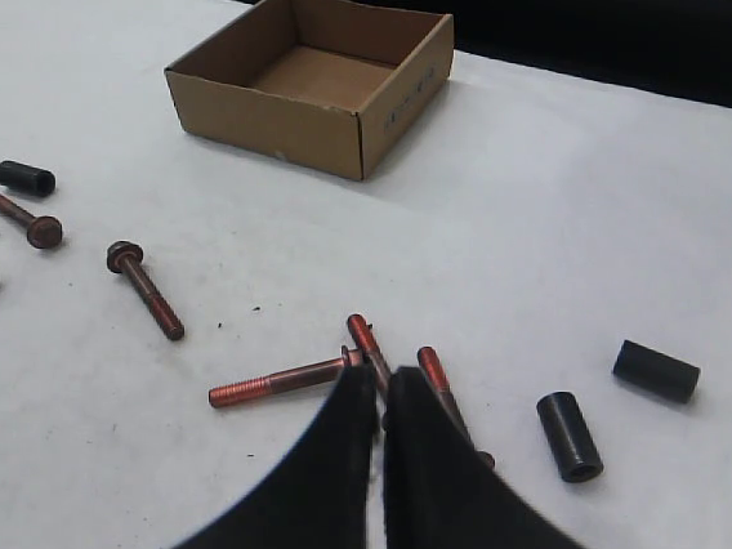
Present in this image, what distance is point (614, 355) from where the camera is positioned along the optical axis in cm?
31.3

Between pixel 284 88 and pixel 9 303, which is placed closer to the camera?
pixel 9 303

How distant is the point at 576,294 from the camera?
340 mm

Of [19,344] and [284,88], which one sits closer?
[19,344]

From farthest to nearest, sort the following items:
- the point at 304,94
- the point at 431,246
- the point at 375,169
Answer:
the point at 304,94
the point at 375,169
the point at 431,246

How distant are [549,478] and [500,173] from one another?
0.691 ft

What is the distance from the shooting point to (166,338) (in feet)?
1.092

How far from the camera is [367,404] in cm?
10.7

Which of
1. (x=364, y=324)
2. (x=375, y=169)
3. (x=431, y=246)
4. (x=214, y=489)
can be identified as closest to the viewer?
(x=214, y=489)

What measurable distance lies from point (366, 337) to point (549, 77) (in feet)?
0.970

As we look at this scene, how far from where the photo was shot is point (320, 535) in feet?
0.229

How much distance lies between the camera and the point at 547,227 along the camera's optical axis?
0.377 metres

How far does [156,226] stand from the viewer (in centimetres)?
39.4

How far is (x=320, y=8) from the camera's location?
1.664ft

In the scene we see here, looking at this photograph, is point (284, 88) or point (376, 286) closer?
point (376, 286)

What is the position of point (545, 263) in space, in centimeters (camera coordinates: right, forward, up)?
(10.2, 35.7, 0.6)

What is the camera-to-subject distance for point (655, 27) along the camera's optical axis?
493 millimetres

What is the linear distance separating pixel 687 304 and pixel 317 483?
1.008 feet

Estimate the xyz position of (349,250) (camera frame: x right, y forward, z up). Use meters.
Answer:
(-0.009, 0.371, 0.014)

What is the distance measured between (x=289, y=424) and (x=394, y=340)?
6.8 cm

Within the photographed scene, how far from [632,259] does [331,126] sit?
19.6cm

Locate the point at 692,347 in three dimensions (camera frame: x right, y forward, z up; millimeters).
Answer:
(162, 314, -36)

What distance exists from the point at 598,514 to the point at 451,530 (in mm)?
219
